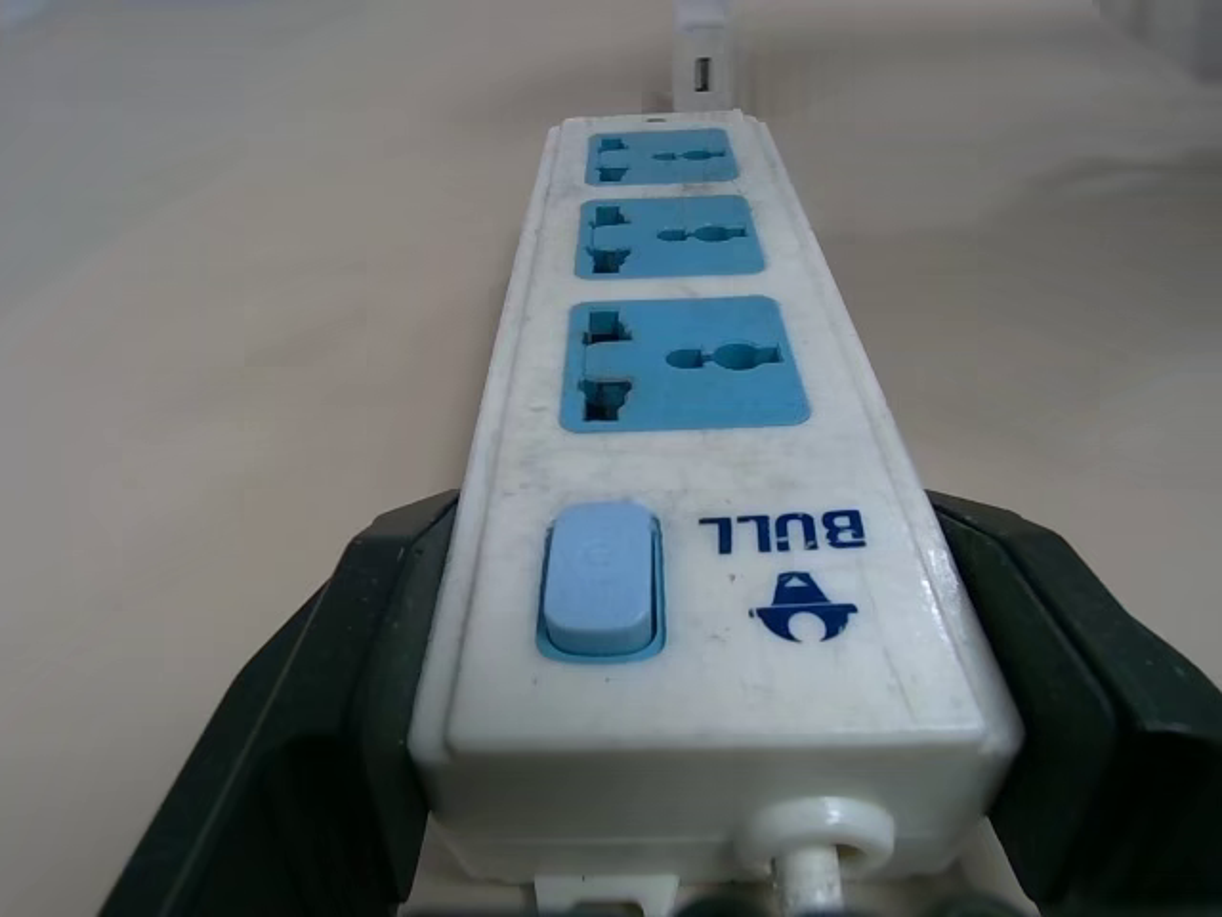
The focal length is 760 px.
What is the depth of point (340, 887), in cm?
6.4
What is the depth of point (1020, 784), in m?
0.067
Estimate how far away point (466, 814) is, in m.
0.072
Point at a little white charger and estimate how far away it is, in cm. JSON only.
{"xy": [697, 58], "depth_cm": 24.6}
